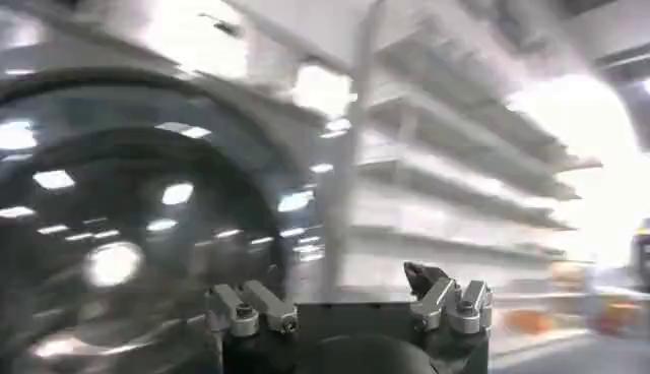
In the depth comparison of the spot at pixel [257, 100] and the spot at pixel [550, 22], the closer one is the spot at pixel [257, 100].
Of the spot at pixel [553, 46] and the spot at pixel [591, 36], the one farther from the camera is the spot at pixel [591, 36].
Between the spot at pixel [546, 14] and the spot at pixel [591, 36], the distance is 1.3 m.
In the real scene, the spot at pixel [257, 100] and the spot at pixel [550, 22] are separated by 4.2 m, point to point.
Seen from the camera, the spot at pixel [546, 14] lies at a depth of 3.5 m.
